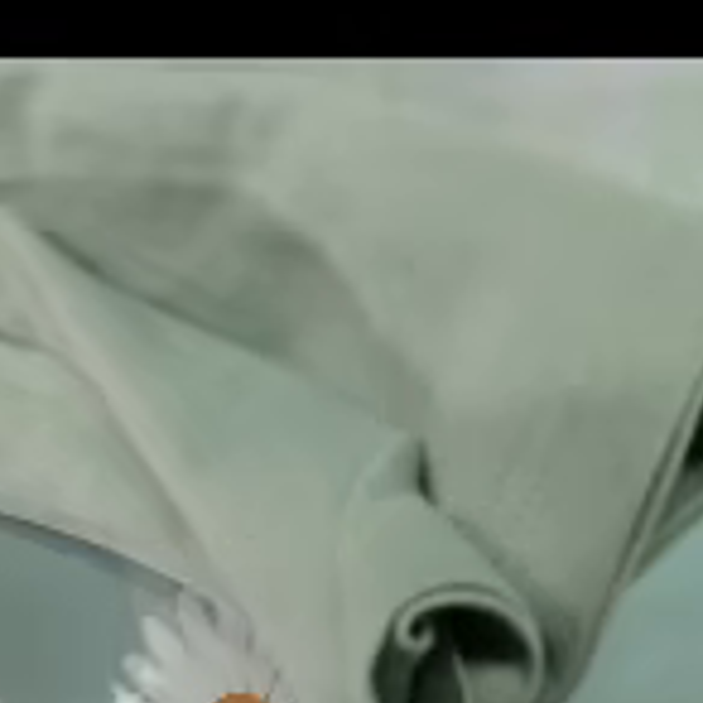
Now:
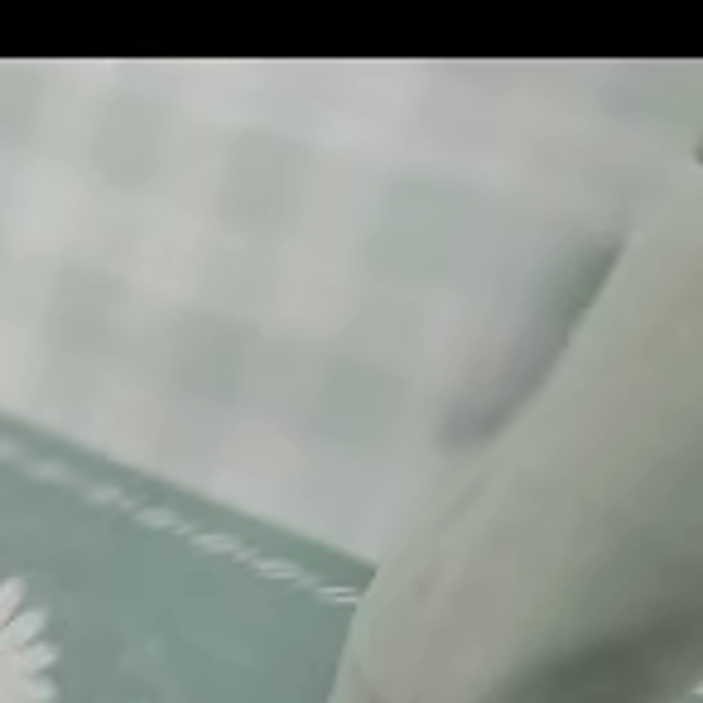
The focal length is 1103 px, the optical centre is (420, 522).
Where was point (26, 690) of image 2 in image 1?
out of view
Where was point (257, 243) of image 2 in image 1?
out of view
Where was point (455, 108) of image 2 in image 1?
out of view
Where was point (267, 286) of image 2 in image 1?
out of view
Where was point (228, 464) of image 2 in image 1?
out of view
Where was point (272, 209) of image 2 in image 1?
out of view
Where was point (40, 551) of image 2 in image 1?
out of view
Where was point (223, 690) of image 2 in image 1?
out of view
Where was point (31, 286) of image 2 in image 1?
out of view
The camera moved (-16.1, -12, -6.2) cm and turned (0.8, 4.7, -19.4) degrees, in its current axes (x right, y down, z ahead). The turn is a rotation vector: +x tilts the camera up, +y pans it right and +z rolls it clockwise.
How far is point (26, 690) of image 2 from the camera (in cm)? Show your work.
Match in image 1: out of view, so can't triangulate
Depth ≈ 58.1 cm
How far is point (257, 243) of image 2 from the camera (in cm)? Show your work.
Match in image 1: out of view, so can't triangulate
Depth ≈ 49.3 cm
